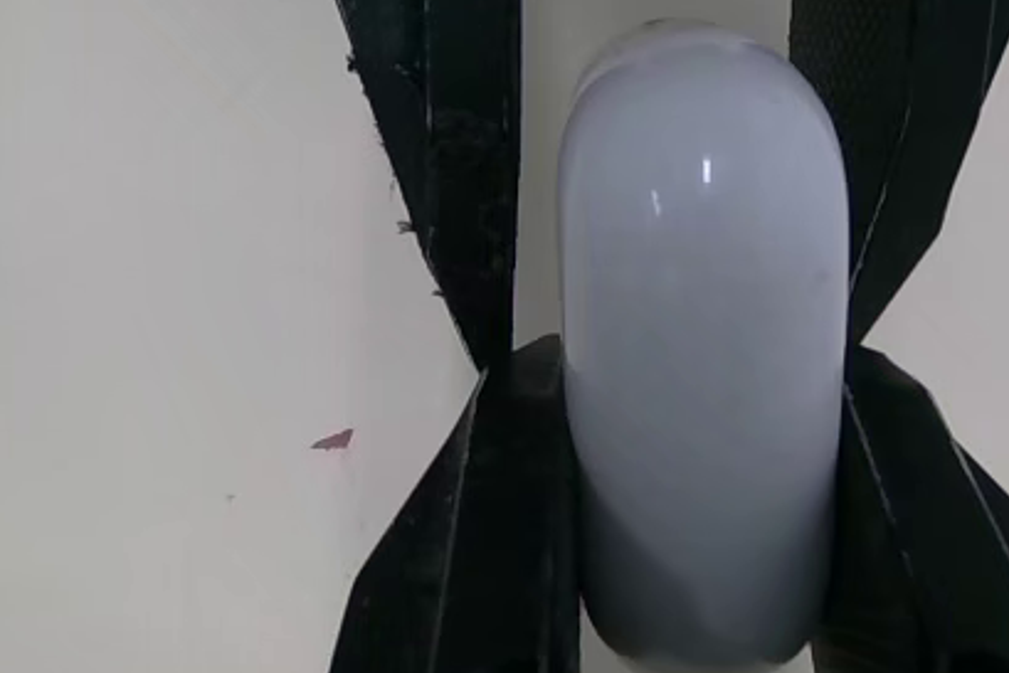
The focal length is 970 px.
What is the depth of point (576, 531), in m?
0.076
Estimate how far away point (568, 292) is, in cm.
7.0
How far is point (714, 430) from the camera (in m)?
0.064
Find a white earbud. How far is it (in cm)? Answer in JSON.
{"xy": [704, 200], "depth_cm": 6.3}
